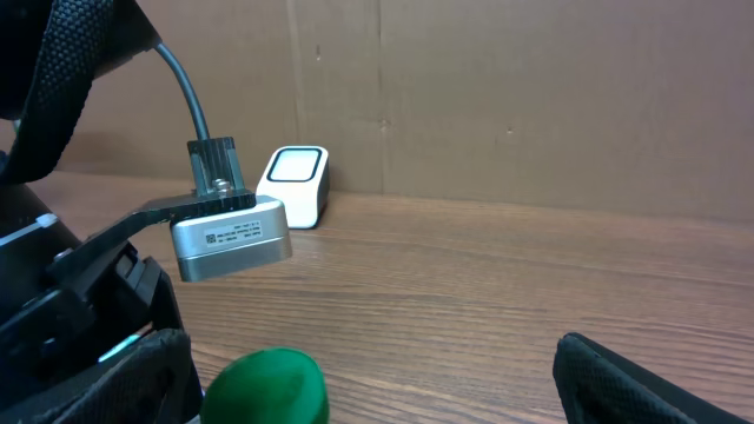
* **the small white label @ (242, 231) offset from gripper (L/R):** left 5.0 cm
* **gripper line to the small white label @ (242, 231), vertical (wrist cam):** up 0.4 cm
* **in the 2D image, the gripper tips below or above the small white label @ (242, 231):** below
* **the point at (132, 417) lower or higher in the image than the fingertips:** lower
